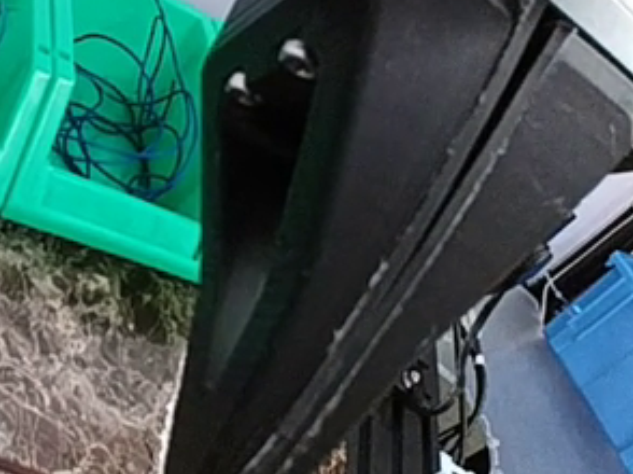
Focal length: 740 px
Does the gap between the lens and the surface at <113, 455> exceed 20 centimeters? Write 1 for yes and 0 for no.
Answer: 1
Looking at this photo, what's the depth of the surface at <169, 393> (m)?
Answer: Roughly 0.352 meters from the viewpoint.
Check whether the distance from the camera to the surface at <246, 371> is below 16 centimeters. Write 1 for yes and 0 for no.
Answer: 1
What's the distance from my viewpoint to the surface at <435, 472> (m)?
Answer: Approximately 0.478 meters.
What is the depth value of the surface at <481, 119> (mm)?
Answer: It's 87 millimeters away.
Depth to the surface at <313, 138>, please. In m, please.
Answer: The surface at <313, 138> sits about 0.089 meters away.
